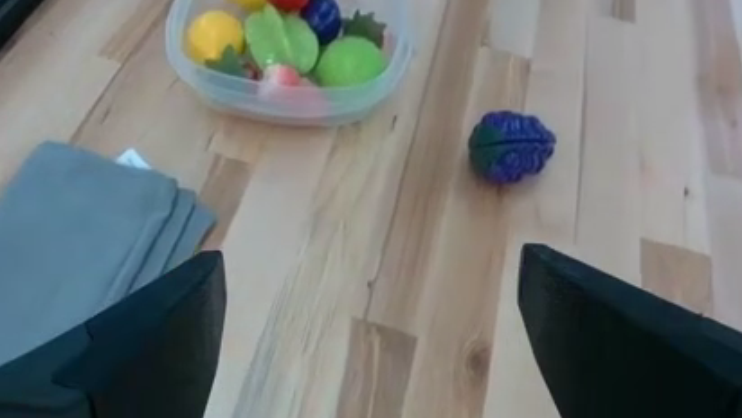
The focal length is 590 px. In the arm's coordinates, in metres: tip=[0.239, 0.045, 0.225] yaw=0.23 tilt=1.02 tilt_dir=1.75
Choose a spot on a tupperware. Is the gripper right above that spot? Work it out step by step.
Tupperware: at (287, 31)
Where the gripper would land: below the picture
Gap right in the picture ≈ -0.016 m
Gap up in the picture ≈ 0.287 m
Picture right, in the arm's axes = (cos(yaw), sin(yaw)) = (cos(0.23), sin(0.23)) = (0.974, 0.228)
Picture up, in the arm's axes = (-sin(yaw), cos(yaw)) = (-0.228, 0.974)
Move = gap right * picture right + gap up * picture up = -0.016 * (0.974, 0.228) + 0.287 * (-0.228, 0.974) = (-0.081, 0.276) m
Target = tip + move = (0.239, 0.045) + (-0.081, 0.276) = (0.158, 0.321) m
Length of the move = sqrt((-0.081)^2 + 0.276^2) = 0.288 m
Lined up (within 0.02 m)? 0.288 >= 0.02, so no
